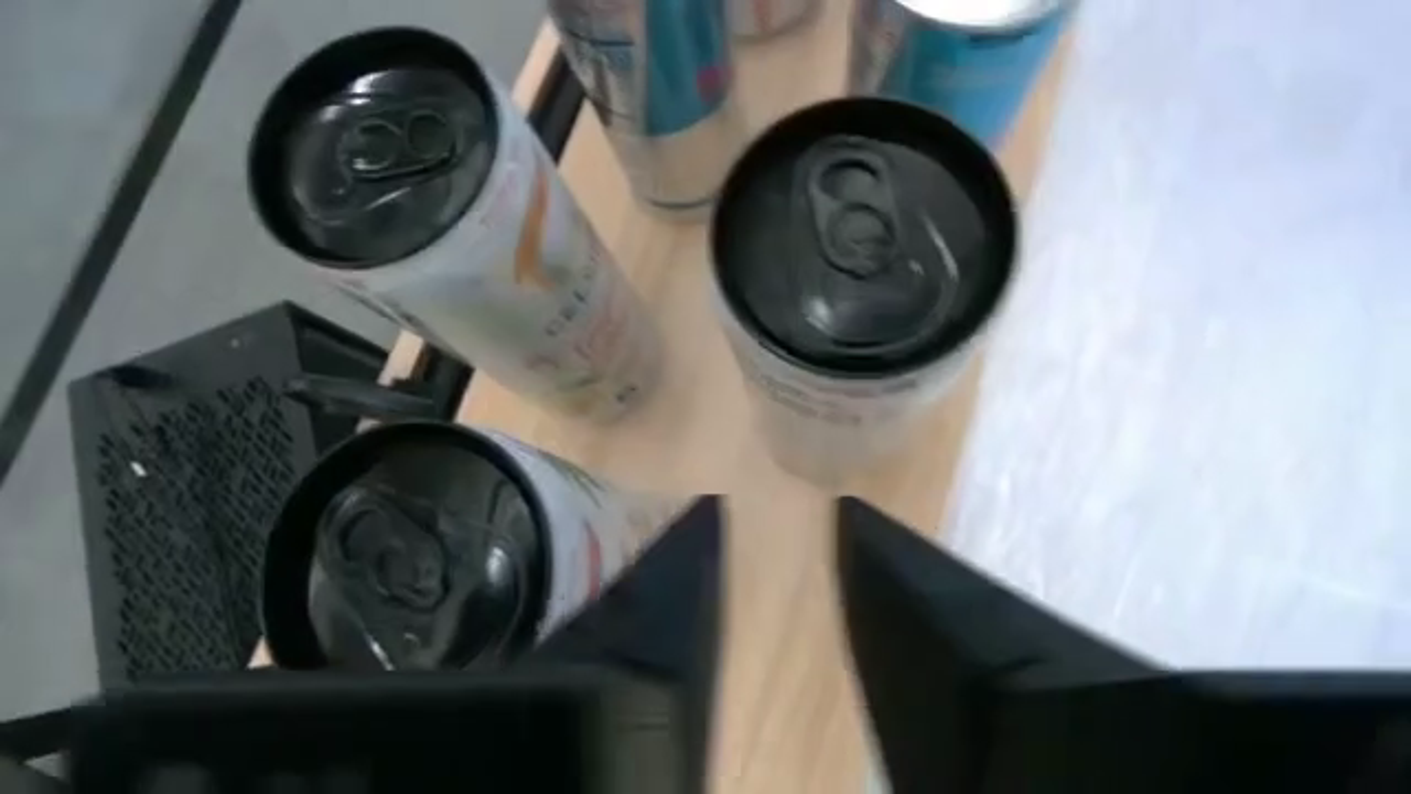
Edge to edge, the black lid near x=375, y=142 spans 2.1 inches.
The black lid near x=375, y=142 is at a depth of 5.8 inches.
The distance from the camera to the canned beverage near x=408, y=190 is 5.7 inches.
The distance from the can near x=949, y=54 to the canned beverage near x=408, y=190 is 5.0 inches.
